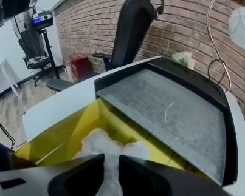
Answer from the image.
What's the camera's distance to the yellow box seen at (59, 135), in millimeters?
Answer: The yellow box seen at (59, 135) sits about 111 millimeters away.
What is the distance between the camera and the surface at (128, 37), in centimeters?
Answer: The camera is 29.1 centimeters from the surface at (128, 37).
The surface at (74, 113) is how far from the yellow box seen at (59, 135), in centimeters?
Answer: About 4.2 centimeters.
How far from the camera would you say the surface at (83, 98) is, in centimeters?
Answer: About 21.6 centimeters.
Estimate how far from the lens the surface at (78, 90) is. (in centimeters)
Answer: Roughly 23.6 centimeters.
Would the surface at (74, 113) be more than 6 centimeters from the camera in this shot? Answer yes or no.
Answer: Yes.
